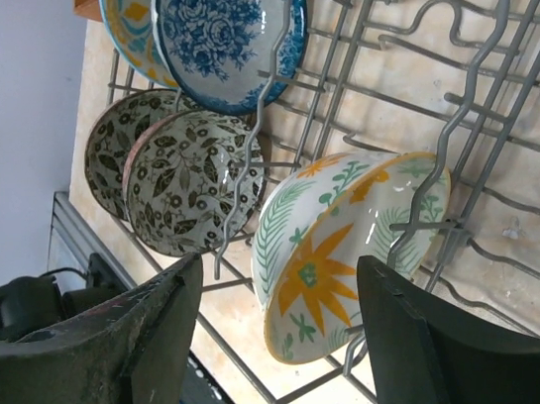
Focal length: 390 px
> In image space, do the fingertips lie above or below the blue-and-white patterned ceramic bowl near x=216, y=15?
In the photo, the fingertips are below the blue-and-white patterned ceramic bowl near x=216, y=15.
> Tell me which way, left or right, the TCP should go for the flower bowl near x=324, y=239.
Right, judging by the image.
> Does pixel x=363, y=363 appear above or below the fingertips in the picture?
Pixel x=363, y=363 appears below the fingertips in the picture.
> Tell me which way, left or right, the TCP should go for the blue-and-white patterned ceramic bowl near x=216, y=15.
Left, judging by the image.
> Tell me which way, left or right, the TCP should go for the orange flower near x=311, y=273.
Right, judging by the image.
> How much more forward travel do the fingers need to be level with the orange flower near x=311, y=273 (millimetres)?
About 34 mm along the axis.
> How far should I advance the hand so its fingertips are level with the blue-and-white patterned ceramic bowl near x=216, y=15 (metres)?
About 0.213 m, forward only.
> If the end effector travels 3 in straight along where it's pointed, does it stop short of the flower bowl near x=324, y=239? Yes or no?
No.
